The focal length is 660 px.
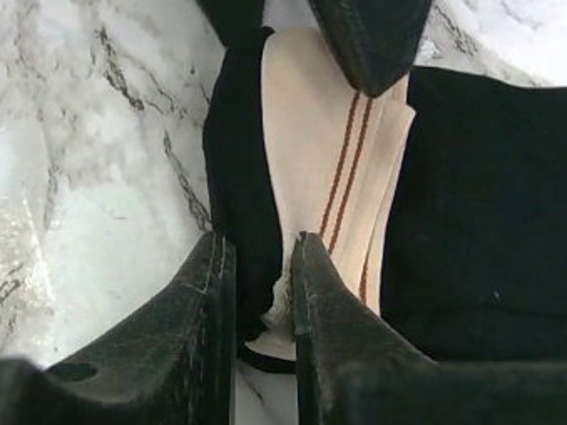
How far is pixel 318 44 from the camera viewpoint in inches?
5.94

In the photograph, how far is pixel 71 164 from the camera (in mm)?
178

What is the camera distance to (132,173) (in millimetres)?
178

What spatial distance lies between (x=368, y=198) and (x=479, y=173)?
0.04 meters

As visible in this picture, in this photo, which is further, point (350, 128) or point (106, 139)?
point (106, 139)

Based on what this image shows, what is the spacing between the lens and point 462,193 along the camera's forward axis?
0.17 meters

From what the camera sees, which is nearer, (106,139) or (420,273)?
(420,273)

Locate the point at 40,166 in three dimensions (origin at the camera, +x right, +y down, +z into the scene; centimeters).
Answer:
(-6.6, -1.3, 17.8)

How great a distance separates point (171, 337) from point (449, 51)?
0.468 feet

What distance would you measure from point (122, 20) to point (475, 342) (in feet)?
0.44

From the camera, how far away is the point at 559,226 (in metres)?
0.17

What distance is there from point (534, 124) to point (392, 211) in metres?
0.05

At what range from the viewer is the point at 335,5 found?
120 mm

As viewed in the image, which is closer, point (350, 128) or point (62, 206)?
point (350, 128)

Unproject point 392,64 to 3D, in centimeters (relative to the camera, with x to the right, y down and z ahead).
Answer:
(2.2, -3.0, 13.3)

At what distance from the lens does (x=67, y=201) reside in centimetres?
17.5

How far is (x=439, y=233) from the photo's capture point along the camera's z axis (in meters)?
0.17

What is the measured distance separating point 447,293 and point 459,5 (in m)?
0.10

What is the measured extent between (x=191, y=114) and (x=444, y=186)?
0.07 metres

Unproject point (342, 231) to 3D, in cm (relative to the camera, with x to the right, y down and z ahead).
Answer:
(1.3, 0.4, 15.2)

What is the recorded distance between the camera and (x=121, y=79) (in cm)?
18.8
